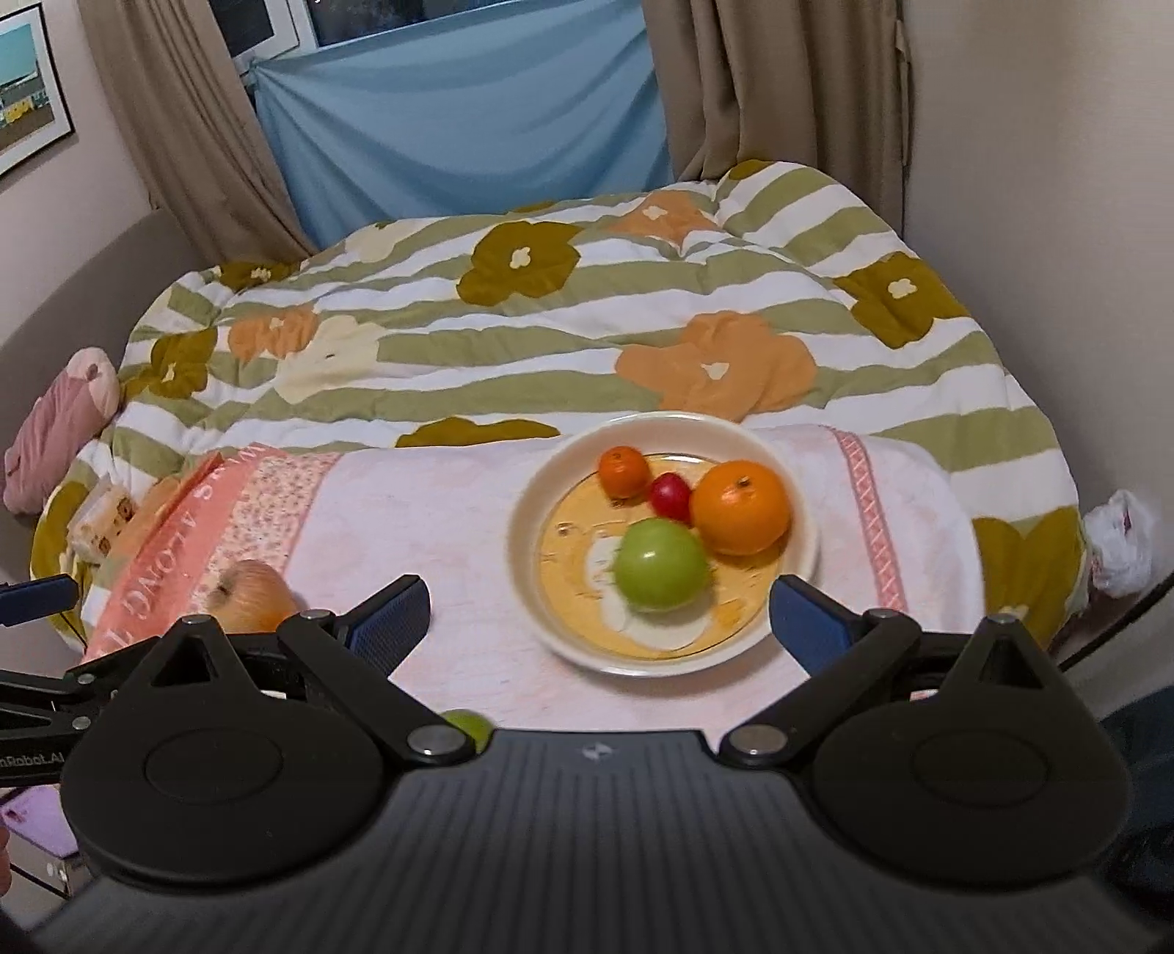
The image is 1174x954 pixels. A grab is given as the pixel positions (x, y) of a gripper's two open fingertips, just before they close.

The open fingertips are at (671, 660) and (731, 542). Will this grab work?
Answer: No

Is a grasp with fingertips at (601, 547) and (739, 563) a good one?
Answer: Yes

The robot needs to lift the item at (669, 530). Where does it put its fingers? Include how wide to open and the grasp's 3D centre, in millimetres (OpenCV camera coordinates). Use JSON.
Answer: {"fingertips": [[597, 588], [724, 569]], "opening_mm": 79, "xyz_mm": [40, 75, 324]}

